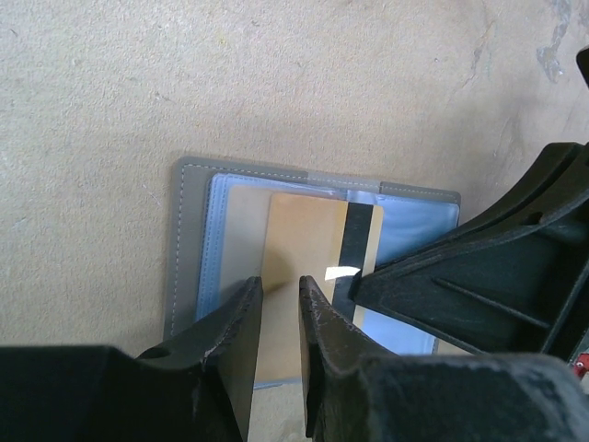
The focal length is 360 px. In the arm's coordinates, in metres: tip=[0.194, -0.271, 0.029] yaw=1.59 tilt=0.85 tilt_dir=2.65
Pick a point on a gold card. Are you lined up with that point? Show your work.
Gold card: pixel (308, 229)
Going straight down, the gripper lands at: (268, 278)
Gap right in the image ≈ 0.018 m
Gap up in the image ≈ 0.021 m
Image right, in the arm's axes = (cos(yaw), sin(yaw)) = (cos(1.59), sin(1.59)) = (-0.019, 1.000)
Image up, in the arm's axes = (-sin(yaw), cos(yaw)) = (-1.000, -0.019)
Move = gap right · image right + gap up · image up = 0.018 · (-0.019, 1.000) + 0.021 · (-1.000, -0.019) = (-0.021, 0.018) m
Goal = tip + move = (0.194, -0.271) + (-0.021, 0.018) = (0.173, -0.253) m
Length of the move = √((-0.021)² + 0.018²) = 0.028 m
Lined up (within 0.02 m)? 0.028 ≥ 0.02, so no
